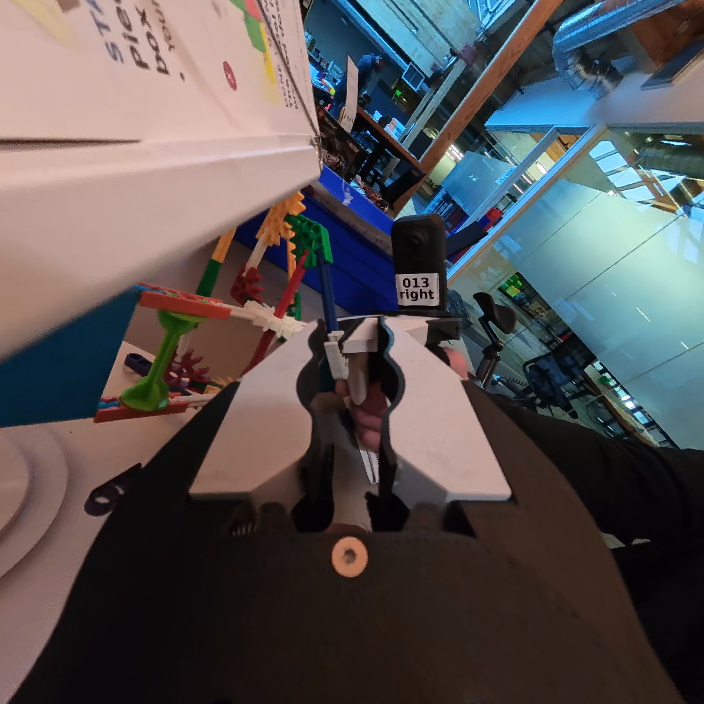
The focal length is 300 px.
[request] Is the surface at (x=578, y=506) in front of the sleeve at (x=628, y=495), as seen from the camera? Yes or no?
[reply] Yes.
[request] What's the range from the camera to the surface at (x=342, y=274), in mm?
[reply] 392 millimetres.
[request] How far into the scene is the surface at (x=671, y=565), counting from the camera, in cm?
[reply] 30.3 centimetres.
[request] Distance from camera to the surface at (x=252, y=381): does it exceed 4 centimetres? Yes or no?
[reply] Yes.
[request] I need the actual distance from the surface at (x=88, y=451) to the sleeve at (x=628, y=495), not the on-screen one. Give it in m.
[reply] 0.486 metres.
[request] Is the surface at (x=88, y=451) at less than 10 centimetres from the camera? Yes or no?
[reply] No.
